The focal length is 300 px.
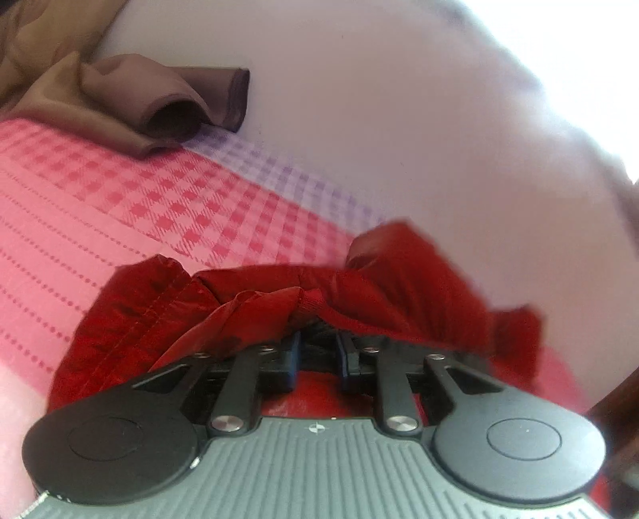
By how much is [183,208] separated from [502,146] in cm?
43.6

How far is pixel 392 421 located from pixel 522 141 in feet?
1.559

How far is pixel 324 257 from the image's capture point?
0.299m

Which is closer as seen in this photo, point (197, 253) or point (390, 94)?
point (197, 253)

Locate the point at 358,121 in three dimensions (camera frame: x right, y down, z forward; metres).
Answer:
(0.055, -0.223, 0.391)

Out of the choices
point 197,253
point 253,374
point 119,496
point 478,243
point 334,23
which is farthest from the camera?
point 478,243

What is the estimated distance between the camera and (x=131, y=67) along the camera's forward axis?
0.272 meters

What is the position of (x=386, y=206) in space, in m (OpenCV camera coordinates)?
(0.104, -0.110, 0.454)

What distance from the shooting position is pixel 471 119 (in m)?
0.354

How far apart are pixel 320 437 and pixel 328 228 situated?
30.5cm

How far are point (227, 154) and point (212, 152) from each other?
24 millimetres

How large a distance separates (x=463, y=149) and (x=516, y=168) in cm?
9.7

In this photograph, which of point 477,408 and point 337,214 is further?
point 337,214

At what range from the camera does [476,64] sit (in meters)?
0.305

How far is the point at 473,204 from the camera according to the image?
0.422 metres

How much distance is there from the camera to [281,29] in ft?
1.068

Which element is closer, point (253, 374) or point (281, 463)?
point (281, 463)

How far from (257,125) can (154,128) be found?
180mm

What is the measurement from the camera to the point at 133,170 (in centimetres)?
24.5

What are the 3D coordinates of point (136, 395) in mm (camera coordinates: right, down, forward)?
(-50, 32, 66)

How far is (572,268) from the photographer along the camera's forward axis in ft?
1.421

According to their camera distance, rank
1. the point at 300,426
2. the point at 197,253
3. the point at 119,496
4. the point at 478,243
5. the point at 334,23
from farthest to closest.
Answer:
1. the point at 478,243
2. the point at 334,23
3. the point at 197,253
4. the point at 300,426
5. the point at 119,496

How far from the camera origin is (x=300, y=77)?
1.201 feet
